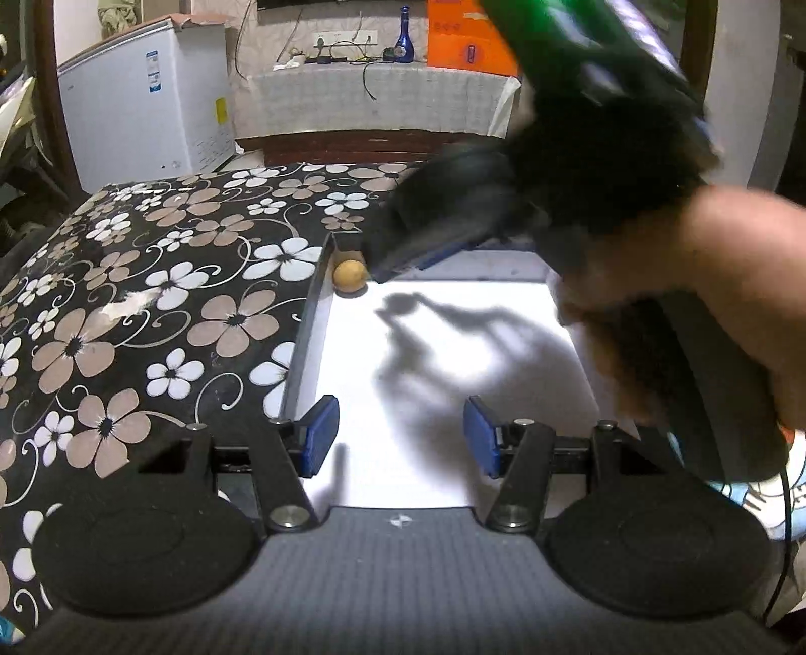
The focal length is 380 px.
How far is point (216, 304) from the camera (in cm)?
26.6
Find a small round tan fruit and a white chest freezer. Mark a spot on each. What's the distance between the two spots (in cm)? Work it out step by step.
Small round tan fruit: pixel (351, 273), depth ~ 26.2 cm
White chest freezer: pixel (144, 99), depth ~ 117.1 cm
Offset across the image ~ 146.1 cm
Depth offset = 117.1 - 26.2 = 90.9 cm
Straight-line distance = sqrt(offset across the image**2 + depth offset**2) = sqrt(146.1**2 + 90.9**2) = 172.1 cm
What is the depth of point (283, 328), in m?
0.249
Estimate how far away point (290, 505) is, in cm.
6.3
